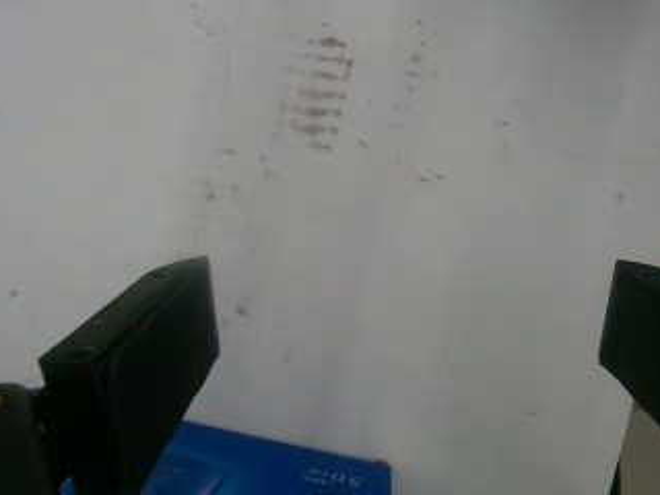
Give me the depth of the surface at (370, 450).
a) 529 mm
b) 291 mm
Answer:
b) 291 mm
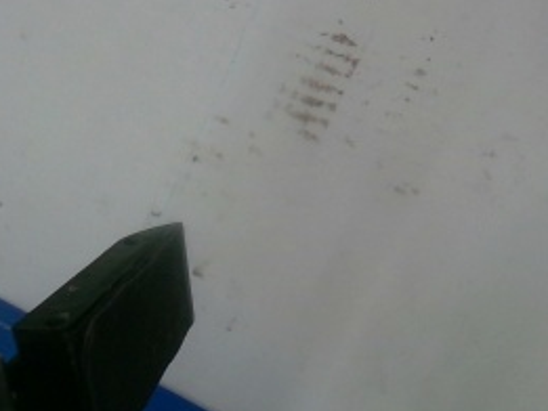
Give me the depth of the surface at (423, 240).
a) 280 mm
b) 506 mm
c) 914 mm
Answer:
a) 280 mm
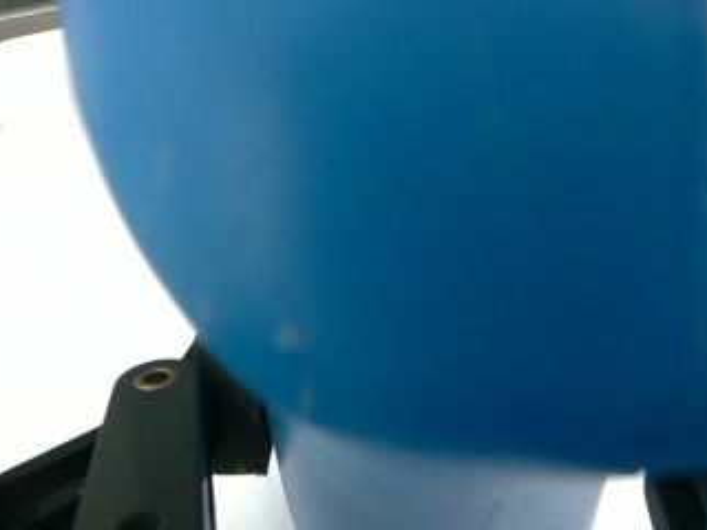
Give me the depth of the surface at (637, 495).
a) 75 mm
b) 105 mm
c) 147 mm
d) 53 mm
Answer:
c) 147 mm
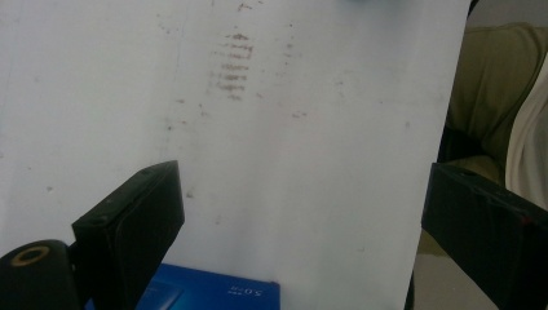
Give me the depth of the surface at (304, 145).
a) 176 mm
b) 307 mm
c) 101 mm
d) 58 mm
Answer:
b) 307 mm
